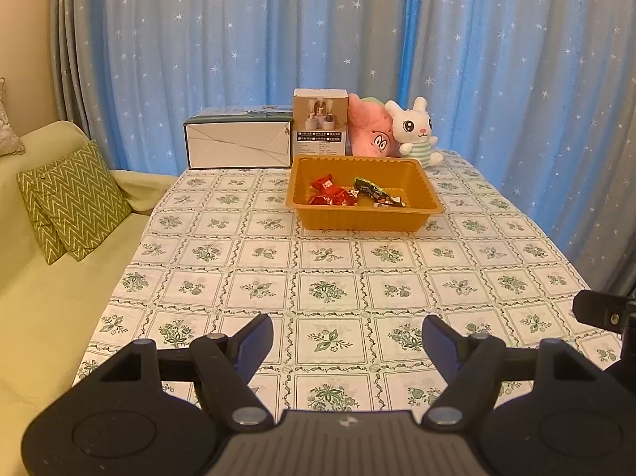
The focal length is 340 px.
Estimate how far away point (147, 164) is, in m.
1.268
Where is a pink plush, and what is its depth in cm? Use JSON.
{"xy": [369, 124], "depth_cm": 81.8}
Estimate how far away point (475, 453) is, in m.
0.049
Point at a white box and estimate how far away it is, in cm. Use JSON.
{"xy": [233, 136], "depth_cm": 76.0}
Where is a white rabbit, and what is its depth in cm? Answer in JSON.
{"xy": [412, 124], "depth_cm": 79.0}
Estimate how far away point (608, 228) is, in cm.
105.5
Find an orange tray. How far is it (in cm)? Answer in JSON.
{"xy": [402, 177], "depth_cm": 73.2}
